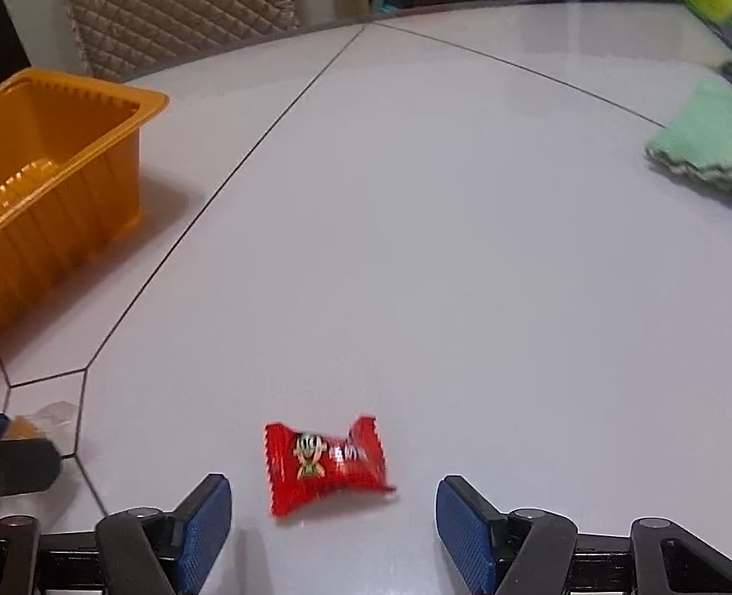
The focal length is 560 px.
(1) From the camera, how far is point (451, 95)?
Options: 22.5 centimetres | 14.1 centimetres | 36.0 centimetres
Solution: 36.0 centimetres
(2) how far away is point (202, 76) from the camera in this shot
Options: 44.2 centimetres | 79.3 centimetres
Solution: 44.2 centimetres
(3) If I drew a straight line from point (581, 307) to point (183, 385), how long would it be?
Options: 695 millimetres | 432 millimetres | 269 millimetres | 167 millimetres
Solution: 167 millimetres
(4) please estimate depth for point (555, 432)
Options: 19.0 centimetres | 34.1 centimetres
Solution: 19.0 centimetres
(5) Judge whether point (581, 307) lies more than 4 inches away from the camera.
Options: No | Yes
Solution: Yes
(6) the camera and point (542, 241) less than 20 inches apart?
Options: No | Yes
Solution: Yes
